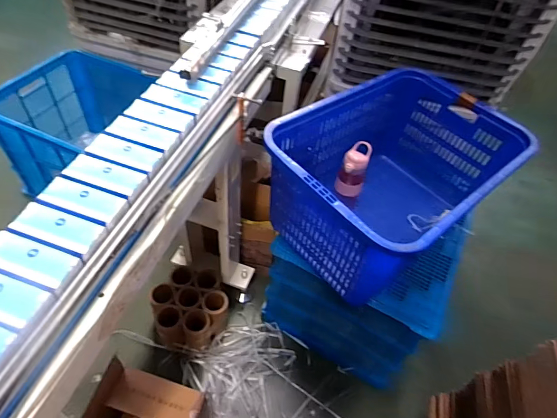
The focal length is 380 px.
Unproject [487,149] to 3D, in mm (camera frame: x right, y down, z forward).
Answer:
(686, -195, 1236)

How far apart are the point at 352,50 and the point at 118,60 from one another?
1.130m

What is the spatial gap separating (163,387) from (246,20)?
1.150 metres

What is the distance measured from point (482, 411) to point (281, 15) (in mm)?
1327

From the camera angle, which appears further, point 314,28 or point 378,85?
point 314,28

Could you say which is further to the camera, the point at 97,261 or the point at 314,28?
the point at 314,28

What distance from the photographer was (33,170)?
5.343ft

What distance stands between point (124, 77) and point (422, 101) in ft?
4.587

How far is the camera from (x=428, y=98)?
133.0cm

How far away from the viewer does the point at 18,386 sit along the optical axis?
0.516 meters

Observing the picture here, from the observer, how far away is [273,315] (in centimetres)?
157.7

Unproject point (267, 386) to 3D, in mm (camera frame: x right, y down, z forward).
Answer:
(-43, 678, 1443)

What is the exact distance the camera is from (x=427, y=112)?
1.356m

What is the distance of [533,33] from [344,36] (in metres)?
0.611

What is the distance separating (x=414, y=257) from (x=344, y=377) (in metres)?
0.612

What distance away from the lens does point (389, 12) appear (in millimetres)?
1329

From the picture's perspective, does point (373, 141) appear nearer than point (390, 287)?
No

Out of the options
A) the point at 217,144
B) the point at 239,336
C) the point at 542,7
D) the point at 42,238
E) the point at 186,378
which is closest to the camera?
the point at 42,238

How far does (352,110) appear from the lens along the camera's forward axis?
121.9cm

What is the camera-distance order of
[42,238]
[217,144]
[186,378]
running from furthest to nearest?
[186,378] > [217,144] > [42,238]

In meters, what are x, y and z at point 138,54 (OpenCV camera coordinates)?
(-0.654, -0.725, 1.771)

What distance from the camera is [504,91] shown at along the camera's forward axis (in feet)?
4.537

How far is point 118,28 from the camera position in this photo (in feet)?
5.675
